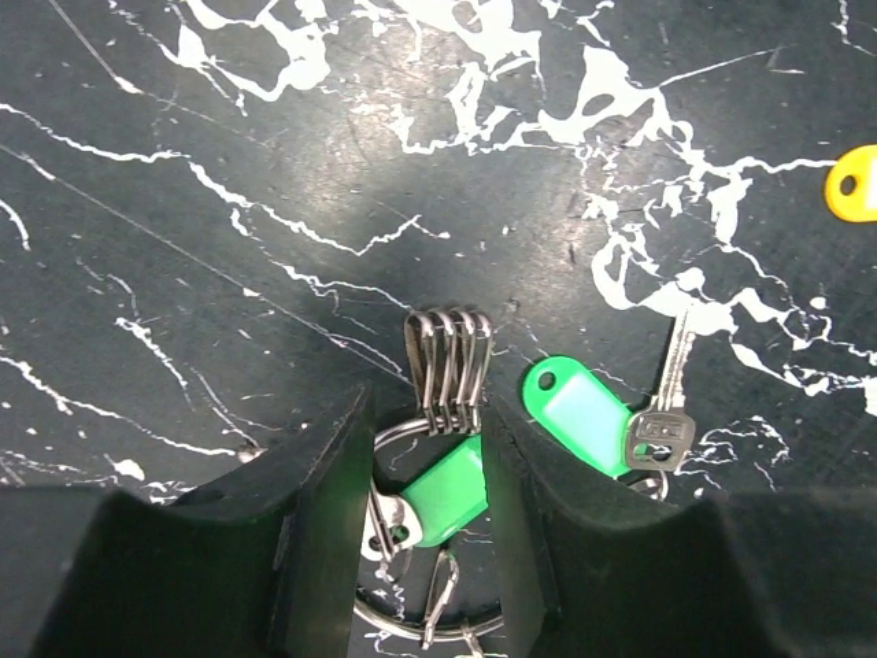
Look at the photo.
Which way along the left-right axis of the frame is the green tag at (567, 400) from the hand?
Options: right | left
right
Would a 0.9 in advance of the gripper leave its fingertips short of the spot where they're even with the green tag?
Options: Yes | No
No
Moving the silver key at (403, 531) toward the green tag: is that a move to the left or to the right in this view?
Options: left | right
right
Picture-wise, is the silver key up or down from the green tag?
Options: up | down
down
